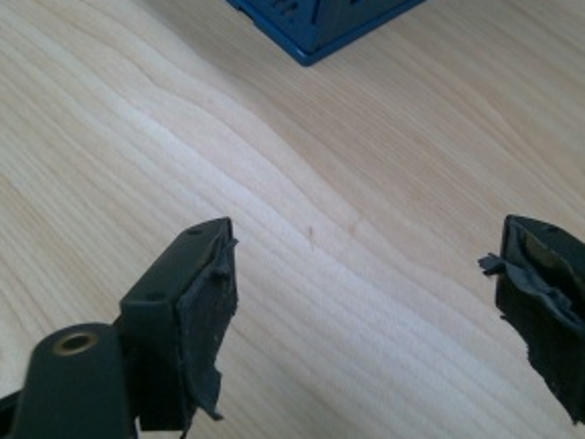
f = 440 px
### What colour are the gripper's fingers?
Black, or very dark grey

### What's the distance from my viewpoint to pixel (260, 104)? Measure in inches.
8.0

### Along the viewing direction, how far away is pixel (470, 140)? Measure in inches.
8.4

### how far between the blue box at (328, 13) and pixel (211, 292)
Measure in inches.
6.3

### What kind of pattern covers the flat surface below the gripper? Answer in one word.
Woodgrain

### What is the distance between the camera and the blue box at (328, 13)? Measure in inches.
7.8

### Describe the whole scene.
Two gripper fingers with torn, ragged padding reach in from the lower left and right over a tabletop. Nothing is held between them, and the surface in the middle is bare. At the top edge, the corner of a plastic container with holes in its side is partly in view.

